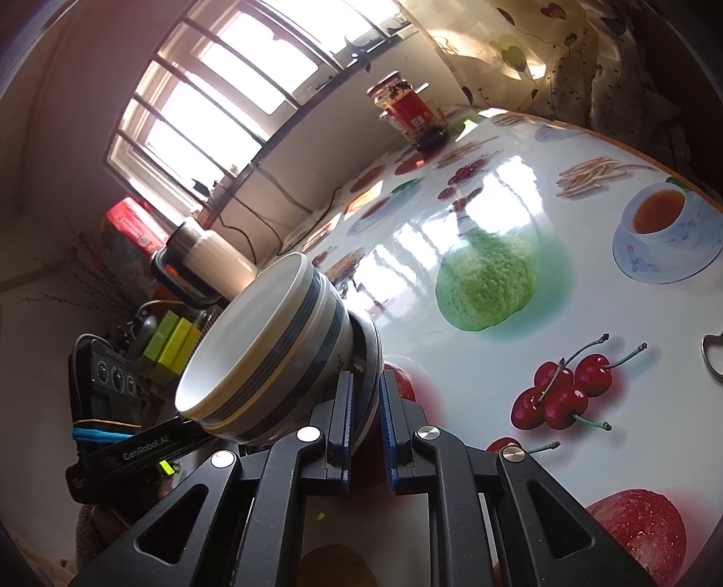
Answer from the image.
- Distance from camera to the spot at pixel (443, 297) minus distance to the spot at pixel (424, 529): what is it in centimetres? Round it. Format: JSON
- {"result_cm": 8}
- State how much farther from the camera the spot at pixel (460, 126) is than the spot at pixel (246, 373). Answer in centimetres. Round it. Format: JSON
- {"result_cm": 26}
- So how far away from us is the spot at pixel (529, 477) in this picture in centimetres? Round it. Format: JSON
- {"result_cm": 5}
- am i right that the spot at pixel (339, 224) is further from camera than the spot at pixel (523, 297)
Format: JSON
- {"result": true}
- What is the Euclidean distance between the spot at pixel (460, 126) and the spot at pixel (443, 297) in centimetres? Round it. Format: JSON
- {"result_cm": 35}
- Q: distance between the spot at pixel (339, 224) and the spot at pixel (246, 373) in centimetres? Round it. Format: JSON
- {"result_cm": 38}
